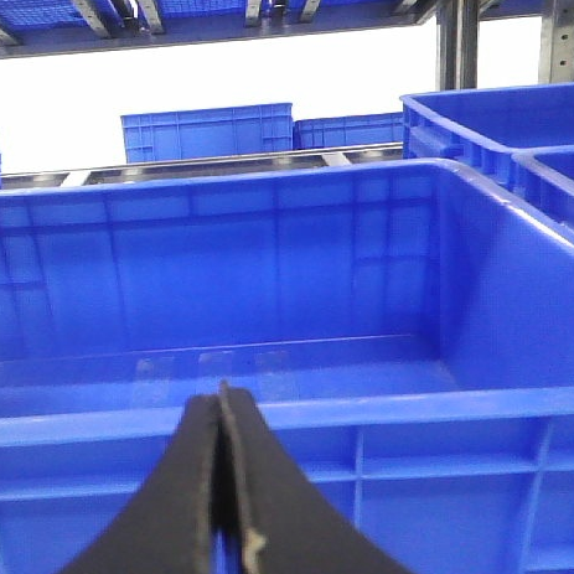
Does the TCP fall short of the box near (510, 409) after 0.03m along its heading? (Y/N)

Y

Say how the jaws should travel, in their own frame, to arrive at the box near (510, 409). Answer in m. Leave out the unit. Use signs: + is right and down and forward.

+0.097, +0.045, +0.079

